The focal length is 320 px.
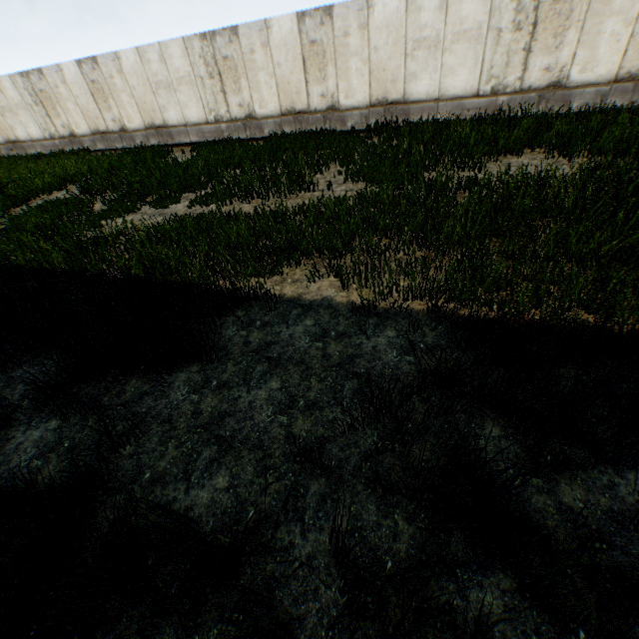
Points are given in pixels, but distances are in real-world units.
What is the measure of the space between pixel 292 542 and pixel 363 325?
2.28 metres

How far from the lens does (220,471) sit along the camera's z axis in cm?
262

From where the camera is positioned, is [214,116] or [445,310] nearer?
[445,310]

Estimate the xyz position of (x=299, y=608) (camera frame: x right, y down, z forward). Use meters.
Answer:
(-0.12, 1.72, 1.90)

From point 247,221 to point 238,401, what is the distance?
12.8ft

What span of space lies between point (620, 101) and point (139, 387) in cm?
1470

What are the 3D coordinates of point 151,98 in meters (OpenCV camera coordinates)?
(-7.64, -10.04, 14.50)

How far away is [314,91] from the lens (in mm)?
12219

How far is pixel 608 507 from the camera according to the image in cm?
210

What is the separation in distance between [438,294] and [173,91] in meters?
15.9

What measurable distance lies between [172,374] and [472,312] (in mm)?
3506

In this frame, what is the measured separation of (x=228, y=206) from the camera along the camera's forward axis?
781 centimetres

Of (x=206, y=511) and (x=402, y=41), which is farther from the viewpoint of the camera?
(x=402, y=41)

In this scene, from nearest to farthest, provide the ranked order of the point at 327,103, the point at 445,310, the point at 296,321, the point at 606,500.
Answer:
the point at 606,500, the point at 445,310, the point at 296,321, the point at 327,103

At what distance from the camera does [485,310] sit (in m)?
3.67

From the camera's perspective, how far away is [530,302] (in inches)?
140

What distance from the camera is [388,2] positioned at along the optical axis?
10.0 m

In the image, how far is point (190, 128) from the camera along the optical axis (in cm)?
1475

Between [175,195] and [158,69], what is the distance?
29.9 feet

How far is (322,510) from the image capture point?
7.54 feet

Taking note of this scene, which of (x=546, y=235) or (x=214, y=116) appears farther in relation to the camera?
(x=214, y=116)

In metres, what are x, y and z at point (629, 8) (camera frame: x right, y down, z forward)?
(8.33, -8.36, 8.59)

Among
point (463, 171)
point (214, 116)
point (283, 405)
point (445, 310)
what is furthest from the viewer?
point (214, 116)
